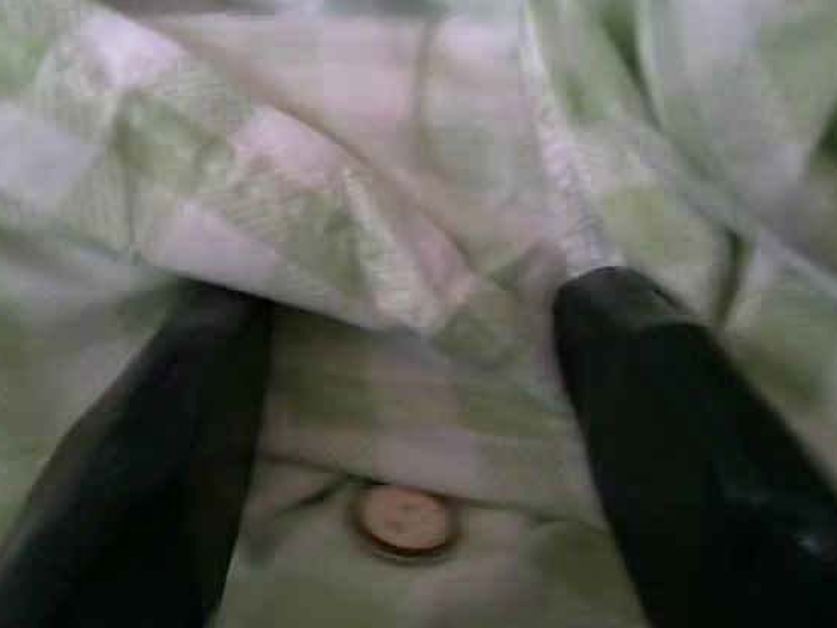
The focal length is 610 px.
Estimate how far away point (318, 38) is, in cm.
10.4
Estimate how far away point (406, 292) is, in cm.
8.2
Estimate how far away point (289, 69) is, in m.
0.10
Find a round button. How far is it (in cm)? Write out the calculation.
Location: (404, 519)
Endpoints: (351, 521), (457, 521)
Apparent span = 457 - 351 = 106 px
Physical span: about 1.5 cm
Depth = focal length * physical span / apparent span = 610 * 1.5 / 106 = 8.6 cm
